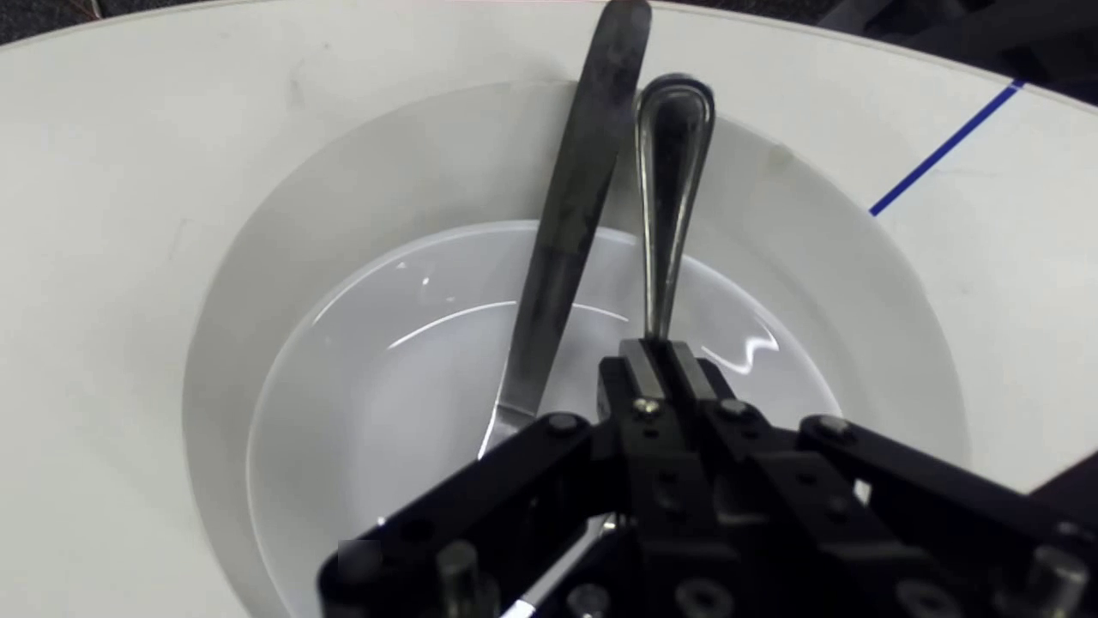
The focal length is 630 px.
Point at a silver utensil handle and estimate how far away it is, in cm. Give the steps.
Location: (674, 146)
Endpoints: (668, 333), (677, 74)
Size in the image = √((677 - 668)² + (333 - 74)²) = 259 px
Physical size ≈ 6.6 cm
Depth = focal length × physical size / size in the image = 630 × 6.6 / 259 = 16.1 cm
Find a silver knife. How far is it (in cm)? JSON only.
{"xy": [562, 233], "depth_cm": 16.6}
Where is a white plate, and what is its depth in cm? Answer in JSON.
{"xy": [232, 318], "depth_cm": 20.2}
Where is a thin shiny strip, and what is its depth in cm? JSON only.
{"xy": [549, 288], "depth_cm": 17.2}
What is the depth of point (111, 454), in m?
0.248
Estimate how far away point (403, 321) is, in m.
0.199
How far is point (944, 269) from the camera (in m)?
0.188
